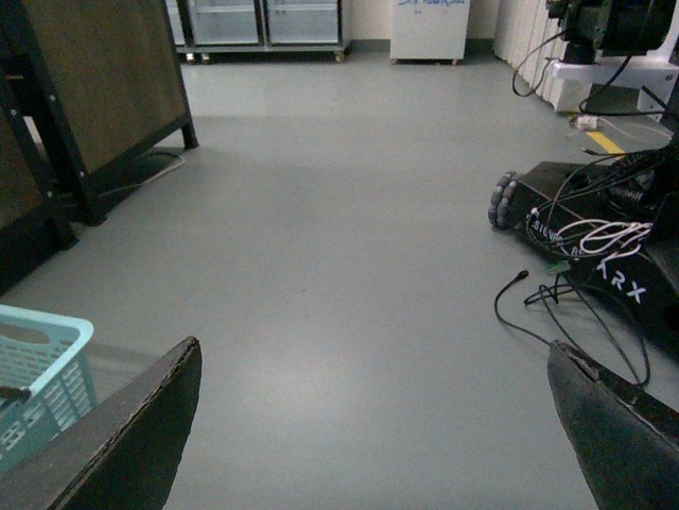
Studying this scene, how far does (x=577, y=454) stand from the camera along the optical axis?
0.089 m

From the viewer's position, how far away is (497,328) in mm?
829

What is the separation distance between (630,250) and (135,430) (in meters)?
0.890

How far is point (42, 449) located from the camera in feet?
0.214

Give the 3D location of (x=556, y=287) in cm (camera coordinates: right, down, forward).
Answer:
(46.5, 5.8, 90.1)

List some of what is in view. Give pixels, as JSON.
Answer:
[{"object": "basket", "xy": [48, 367]}]

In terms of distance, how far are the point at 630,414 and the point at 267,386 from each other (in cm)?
69.9

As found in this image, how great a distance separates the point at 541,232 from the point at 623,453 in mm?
967

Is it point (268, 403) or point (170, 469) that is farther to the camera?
point (268, 403)

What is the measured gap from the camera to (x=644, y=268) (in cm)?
73.1

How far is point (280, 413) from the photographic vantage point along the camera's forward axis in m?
0.678

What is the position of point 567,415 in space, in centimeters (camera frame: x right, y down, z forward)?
(5.0, 3.4, 9.2)

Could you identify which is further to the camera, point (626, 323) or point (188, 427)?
point (626, 323)

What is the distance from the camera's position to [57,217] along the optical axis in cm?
111.1

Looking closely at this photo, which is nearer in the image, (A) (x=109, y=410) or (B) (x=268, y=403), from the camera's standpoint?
(A) (x=109, y=410)

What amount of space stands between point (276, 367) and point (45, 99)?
35.84 inches

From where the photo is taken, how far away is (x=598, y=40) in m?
0.692

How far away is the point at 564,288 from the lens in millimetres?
921
